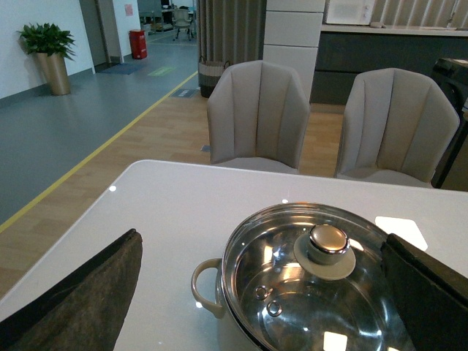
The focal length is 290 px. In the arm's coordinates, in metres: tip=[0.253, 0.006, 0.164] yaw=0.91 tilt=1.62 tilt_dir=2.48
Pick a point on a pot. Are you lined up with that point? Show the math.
Pot: at (268, 303)
Where the gripper would land if lowered straight down: below the picture
Gap right in the picture ≈ 0.047 m
Gap up in the picture ≈ 0.190 m
Picture right, in the arm's axes = (cos(yaw), sin(yaw)) = (cos(0.91), sin(0.91)) = (0.614, 0.790)
Picture up, in the arm's axes = (-sin(yaw), cos(yaw)) = (-0.790, 0.614)
Move = gap right × picture right + gap up × picture up = 0.047 × (0.614, 0.790) + 0.190 × (-0.790, 0.614) = (-0.121, 0.154) m
Goal = tip + move = (0.253, 0.006) + (-0.121, 0.154) = (0.132, 0.160) m
Length of the move = √((-0.121)² + 0.154²) = 0.196 m
Lined up (within 0.02 m)? 0.196 ≥ 0.02, so no
